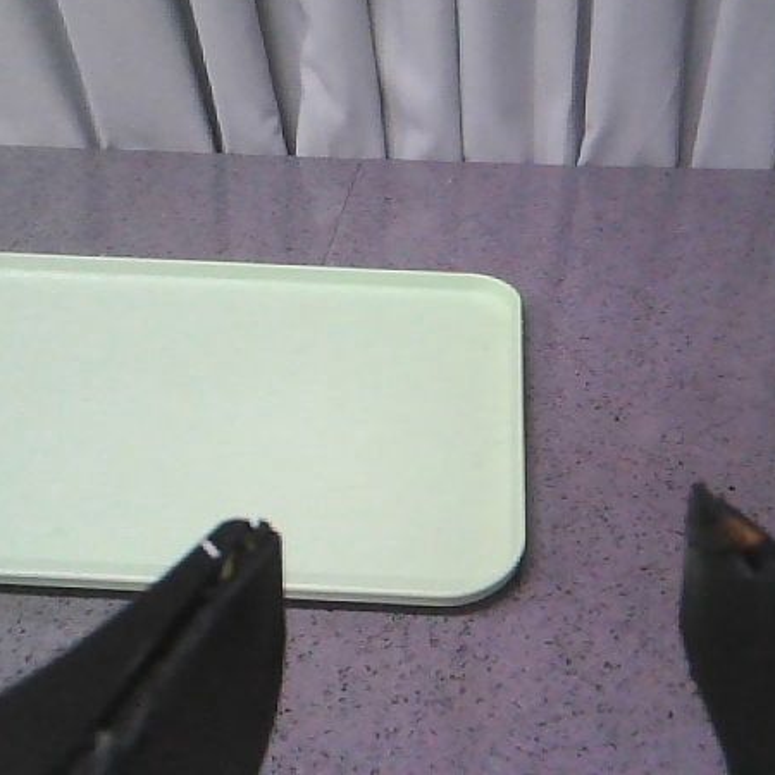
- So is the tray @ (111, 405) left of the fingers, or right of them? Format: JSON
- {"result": "left"}
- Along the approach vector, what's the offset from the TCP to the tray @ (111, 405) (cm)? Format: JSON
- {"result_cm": 30.5}
